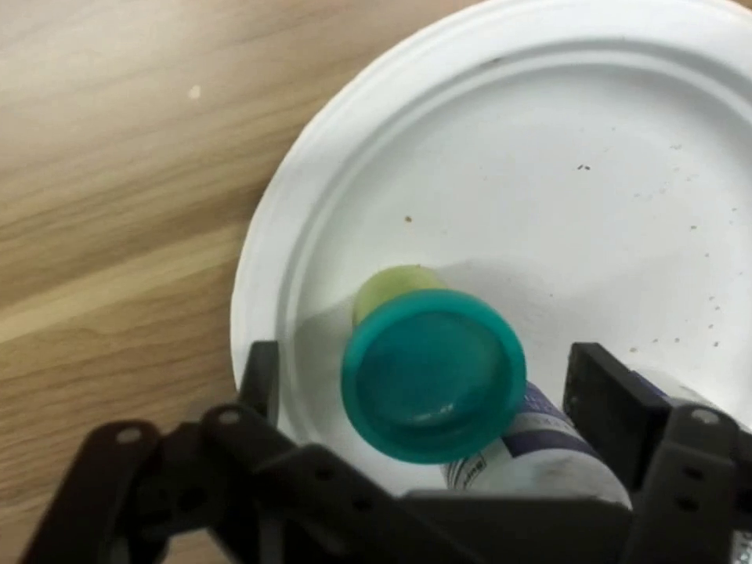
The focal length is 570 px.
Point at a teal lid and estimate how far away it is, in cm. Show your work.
Position in the image: (432, 377)
Edge pixels: (351, 328), (509, 424)
Apparent size = sqrt((509 - 351)^2 + (424 - 328)^2) = 185 px
Physical size ≈ 5.2 cm
Depth = focal length * physical size / apparent size = 570 * 5.2 / 185 = 16.0 cm
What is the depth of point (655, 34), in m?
0.163
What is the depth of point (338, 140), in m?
0.170
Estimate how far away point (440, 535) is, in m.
0.077
